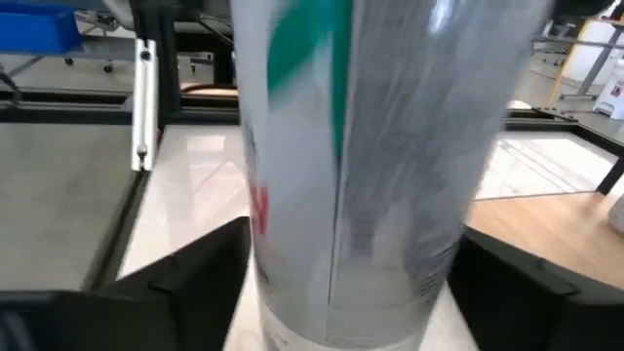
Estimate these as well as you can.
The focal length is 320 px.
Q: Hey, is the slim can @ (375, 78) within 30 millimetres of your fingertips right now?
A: no
